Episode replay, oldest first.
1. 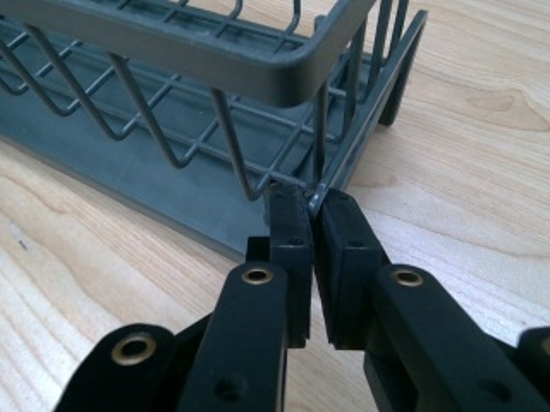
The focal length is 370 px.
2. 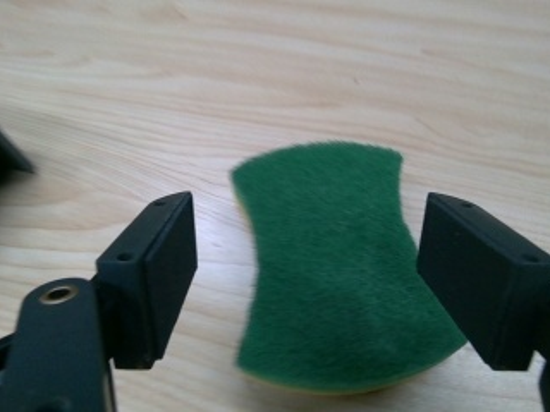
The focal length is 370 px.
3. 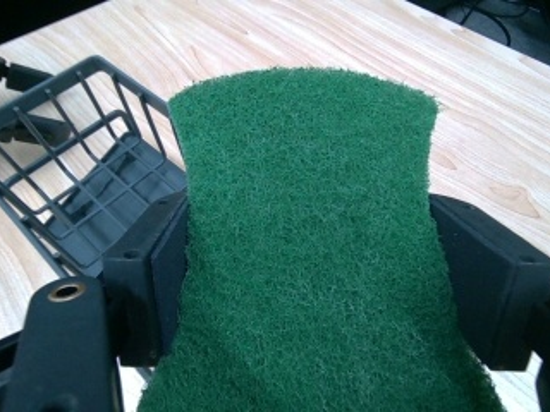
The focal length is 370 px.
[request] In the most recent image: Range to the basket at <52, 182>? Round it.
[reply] 12 inches
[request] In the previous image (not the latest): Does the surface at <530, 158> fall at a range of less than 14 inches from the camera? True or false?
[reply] true
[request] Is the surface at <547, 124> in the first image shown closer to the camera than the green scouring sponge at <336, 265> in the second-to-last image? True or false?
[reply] false
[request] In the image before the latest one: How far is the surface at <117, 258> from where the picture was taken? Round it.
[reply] 3 inches
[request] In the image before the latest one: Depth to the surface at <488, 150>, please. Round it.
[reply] 8 inches
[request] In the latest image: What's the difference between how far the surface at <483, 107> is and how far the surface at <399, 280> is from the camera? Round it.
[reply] 10 inches
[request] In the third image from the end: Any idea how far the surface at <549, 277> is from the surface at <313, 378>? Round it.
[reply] 4 inches
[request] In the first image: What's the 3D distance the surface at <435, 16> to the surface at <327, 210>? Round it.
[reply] 7 inches
